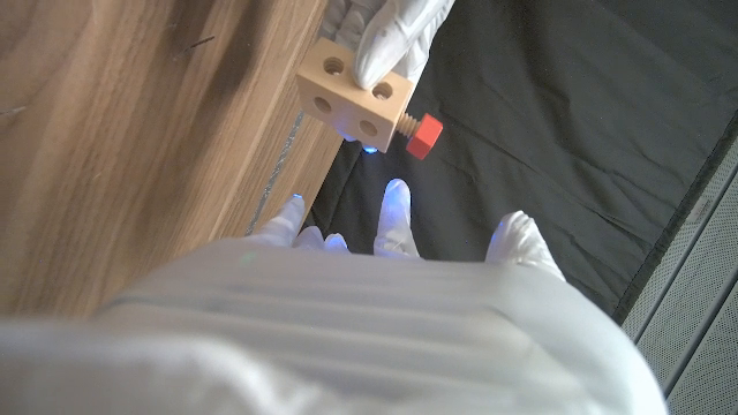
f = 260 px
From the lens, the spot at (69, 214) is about 17 centimetres away.
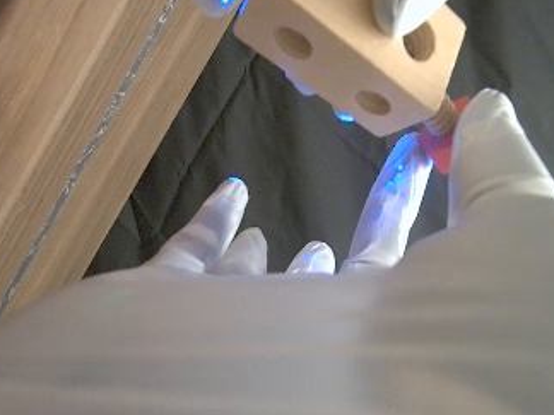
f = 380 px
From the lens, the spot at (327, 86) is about 11 centimetres away.
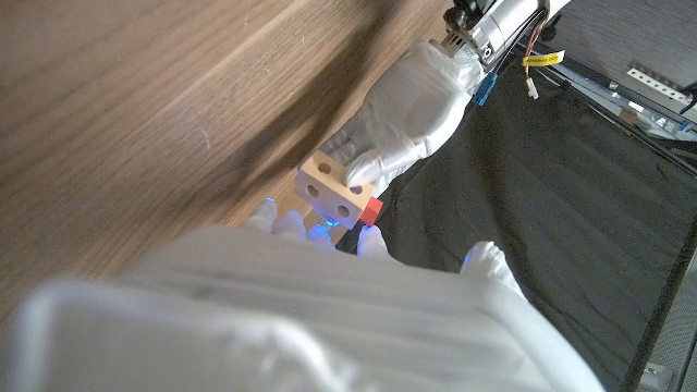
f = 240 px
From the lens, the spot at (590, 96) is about 92 centimetres away.
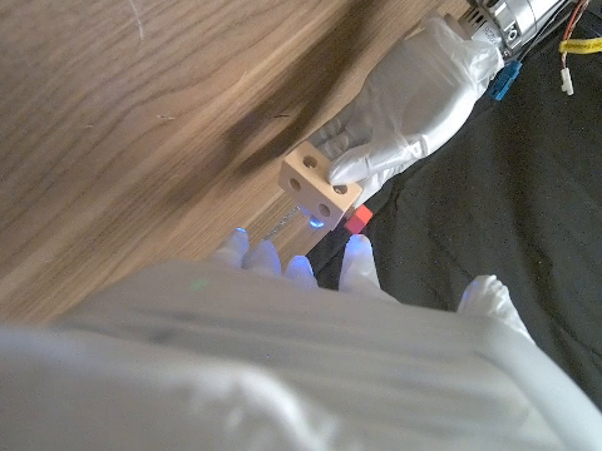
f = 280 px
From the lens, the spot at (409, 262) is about 68 centimetres away.
